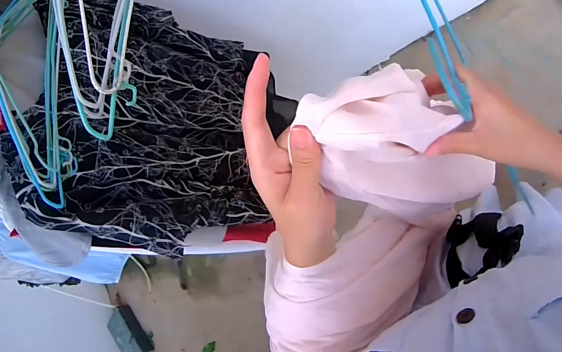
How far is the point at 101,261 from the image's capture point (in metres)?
0.73

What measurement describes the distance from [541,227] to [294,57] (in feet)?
2.88

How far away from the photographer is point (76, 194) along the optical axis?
1.400 ft

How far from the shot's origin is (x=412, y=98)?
0.23m

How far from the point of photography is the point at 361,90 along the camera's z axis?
0.21 meters

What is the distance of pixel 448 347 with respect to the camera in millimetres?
216

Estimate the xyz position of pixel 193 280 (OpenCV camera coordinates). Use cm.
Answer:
(-55.3, 64.6, 209.4)

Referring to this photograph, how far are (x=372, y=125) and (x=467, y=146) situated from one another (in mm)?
111

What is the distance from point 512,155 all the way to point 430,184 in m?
0.10

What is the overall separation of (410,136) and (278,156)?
91mm

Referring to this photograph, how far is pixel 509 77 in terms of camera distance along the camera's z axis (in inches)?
45.26

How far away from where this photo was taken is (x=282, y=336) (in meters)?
0.34

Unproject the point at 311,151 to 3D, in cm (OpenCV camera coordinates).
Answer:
(2.0, -1.5, 22.4)

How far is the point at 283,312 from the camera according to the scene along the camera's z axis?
32.4 centimetres

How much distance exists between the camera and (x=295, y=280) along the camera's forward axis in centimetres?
29.5

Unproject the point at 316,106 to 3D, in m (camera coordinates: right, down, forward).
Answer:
(0.021, -0.041, 0.207)
